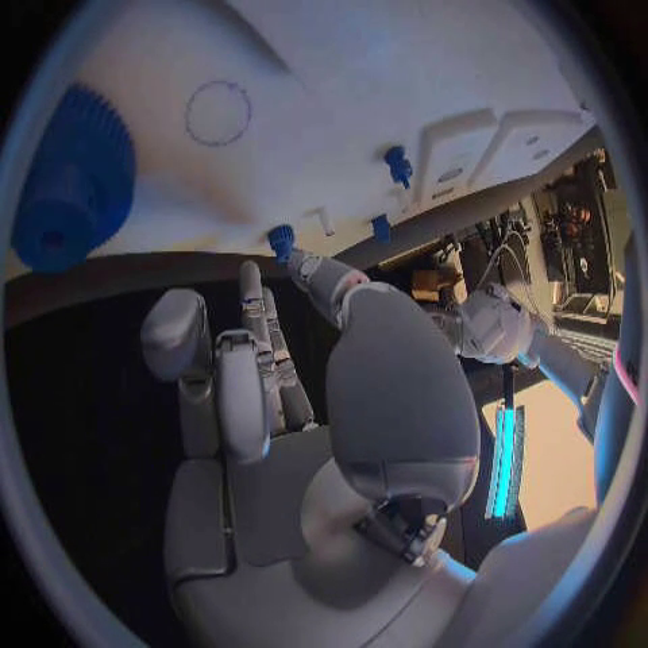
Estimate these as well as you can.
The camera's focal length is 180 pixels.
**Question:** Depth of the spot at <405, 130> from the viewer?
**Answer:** 7.2 cm.

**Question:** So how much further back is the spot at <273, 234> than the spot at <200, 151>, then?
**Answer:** 9.2 cm.

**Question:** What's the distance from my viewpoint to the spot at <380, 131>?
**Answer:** 7.2 cm.

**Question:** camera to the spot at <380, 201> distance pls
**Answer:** 16.1 cm.

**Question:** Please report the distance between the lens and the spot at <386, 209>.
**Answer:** 18.6 cm.

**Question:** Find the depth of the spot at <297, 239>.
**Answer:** 18.5 cm.

